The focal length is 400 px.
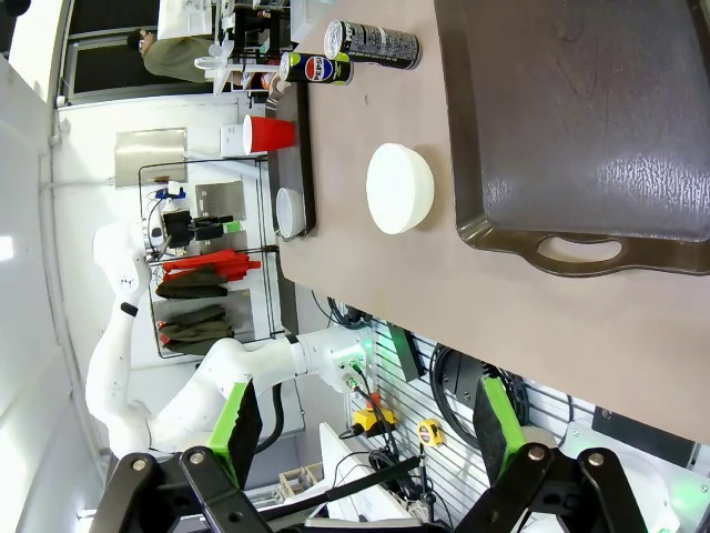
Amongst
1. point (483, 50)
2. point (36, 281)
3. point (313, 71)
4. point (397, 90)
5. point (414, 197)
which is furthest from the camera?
point (36, 281)

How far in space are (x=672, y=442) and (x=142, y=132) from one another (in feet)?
14.292

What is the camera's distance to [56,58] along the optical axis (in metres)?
2.729

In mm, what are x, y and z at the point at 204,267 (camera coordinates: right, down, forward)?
(-1709, -90, 4202)

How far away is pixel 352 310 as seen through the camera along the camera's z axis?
102.3 cm

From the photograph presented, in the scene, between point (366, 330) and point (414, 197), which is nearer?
point (414, 197)

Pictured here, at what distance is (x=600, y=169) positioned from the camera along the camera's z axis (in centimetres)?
27.4

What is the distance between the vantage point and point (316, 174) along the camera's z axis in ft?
2.738

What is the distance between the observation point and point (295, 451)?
519.2cm

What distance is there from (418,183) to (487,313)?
165mm

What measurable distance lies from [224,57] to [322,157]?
2490mm

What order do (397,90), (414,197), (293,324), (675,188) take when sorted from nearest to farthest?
(675,188) < (414,197) < (397,90) < (293,324)

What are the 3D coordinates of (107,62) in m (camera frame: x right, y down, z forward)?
(-2.595, -2.175, 3.141)

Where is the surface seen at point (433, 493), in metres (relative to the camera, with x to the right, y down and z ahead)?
(0.165, 0.494, 0.812)

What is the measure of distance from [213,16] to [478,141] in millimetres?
3041

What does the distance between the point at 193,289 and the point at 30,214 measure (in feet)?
6.462

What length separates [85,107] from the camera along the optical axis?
3.161m

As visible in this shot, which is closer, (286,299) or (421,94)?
(421,94)

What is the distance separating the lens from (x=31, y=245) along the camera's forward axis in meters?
2.798

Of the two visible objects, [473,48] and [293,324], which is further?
[293,324]

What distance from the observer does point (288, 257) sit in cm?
112.1

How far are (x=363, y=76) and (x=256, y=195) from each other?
3.770m

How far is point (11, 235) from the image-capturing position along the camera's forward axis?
2.417m
